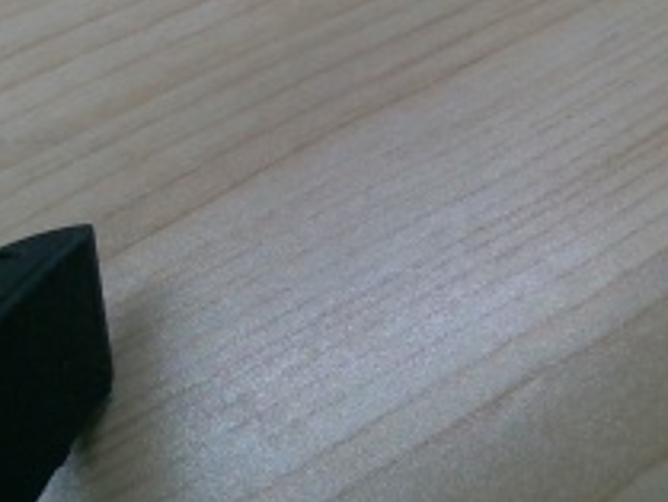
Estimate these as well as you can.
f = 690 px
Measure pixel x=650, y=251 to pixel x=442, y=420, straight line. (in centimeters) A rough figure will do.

5 cm

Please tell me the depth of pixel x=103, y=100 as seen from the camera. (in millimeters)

149 mm

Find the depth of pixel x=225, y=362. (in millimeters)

125 mm

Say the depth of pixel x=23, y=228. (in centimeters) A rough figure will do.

14 cm

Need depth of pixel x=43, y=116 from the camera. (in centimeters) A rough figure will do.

15 cm

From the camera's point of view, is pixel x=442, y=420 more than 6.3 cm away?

yep

